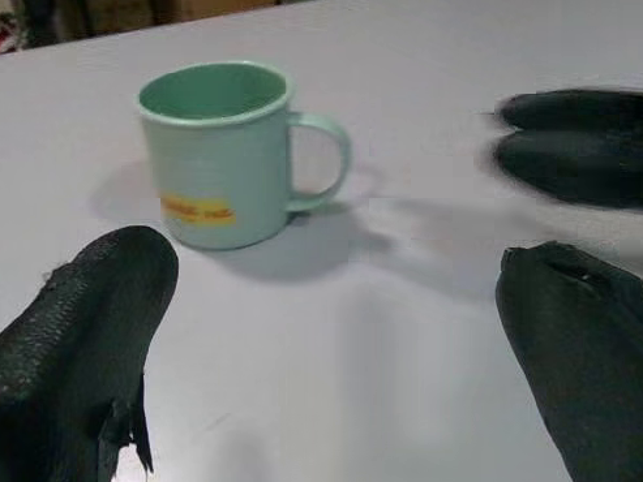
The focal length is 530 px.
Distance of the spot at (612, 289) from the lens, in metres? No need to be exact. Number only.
0.08
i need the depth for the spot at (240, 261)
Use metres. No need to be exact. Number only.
0.28
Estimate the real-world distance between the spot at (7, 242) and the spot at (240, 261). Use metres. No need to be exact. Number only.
0.13
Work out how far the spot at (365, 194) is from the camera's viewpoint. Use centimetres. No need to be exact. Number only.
32
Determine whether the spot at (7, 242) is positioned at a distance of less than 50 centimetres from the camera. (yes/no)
Yes
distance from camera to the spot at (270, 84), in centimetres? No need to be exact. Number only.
28
